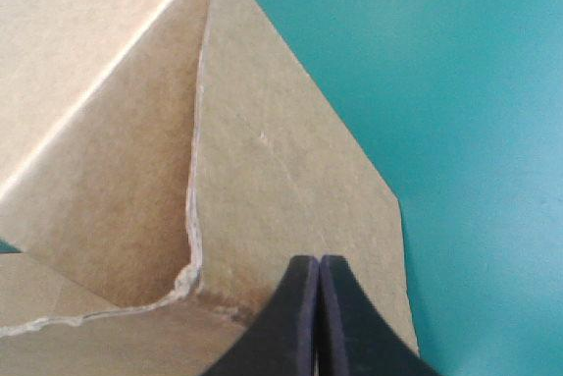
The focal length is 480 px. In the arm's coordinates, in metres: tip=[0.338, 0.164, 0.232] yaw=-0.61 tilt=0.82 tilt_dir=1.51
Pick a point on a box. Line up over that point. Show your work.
Box: at (274, 177)
Going straight down, the gripper lands at: (458, 308)
Offset right in the image ~ -0.020 m
Offset up in the image ~ 0.034 m
Image right, in the arm's axes = (cos(yaw), sin(yaw)) = (cos(-0.61), sin(-0.61)) = (0.820, -0.573)
Image up, in the arm's axes = (-sin(yaw), cos(yaw)) = (0.573, 0.820)
Move = offset right * image right + offset up * image up = -0.020 * (0.820, -0.573) + 0.034 * (0.573, 0.820) = (0.003, 0.039) m
New position = tip + move = (0.338, 0.164) + (0.003, 0.039) = (0.341, 0.203) m
Length of the move = sqrt(0.003**2 + 0.039**2) = 0.039 m
Lined up before moving (within 0.02 m)? 0.039 >= 0.02, so no
